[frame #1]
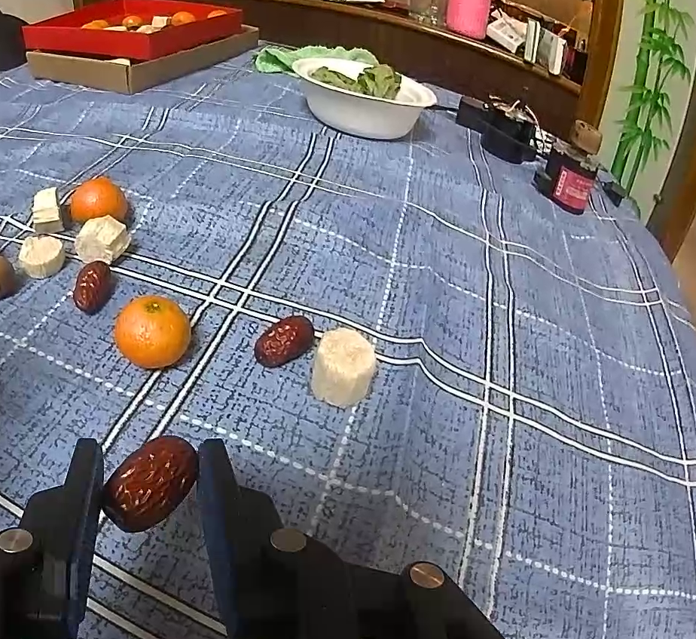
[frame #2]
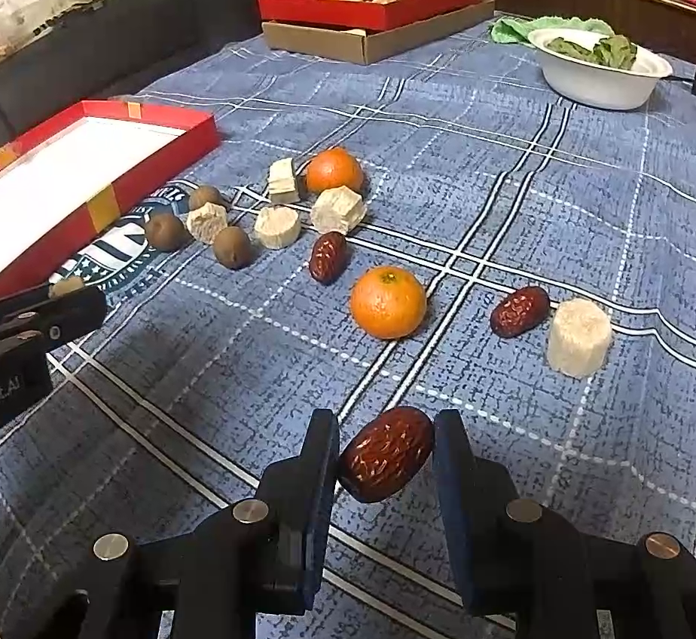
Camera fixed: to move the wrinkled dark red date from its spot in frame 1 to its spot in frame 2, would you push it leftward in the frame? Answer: no
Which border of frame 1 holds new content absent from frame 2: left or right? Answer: right
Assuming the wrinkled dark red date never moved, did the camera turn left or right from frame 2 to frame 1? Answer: right
